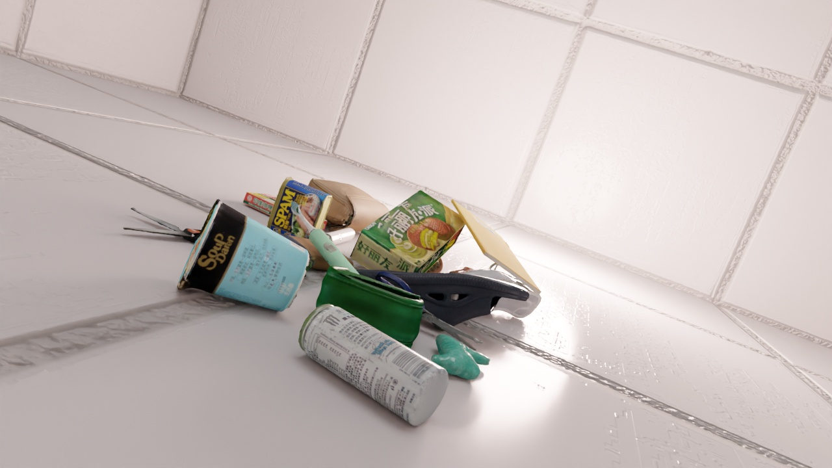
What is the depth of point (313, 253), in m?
0.933
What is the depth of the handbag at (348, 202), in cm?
130.7
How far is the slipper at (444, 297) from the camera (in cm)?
87.8
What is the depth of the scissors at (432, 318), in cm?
81.8
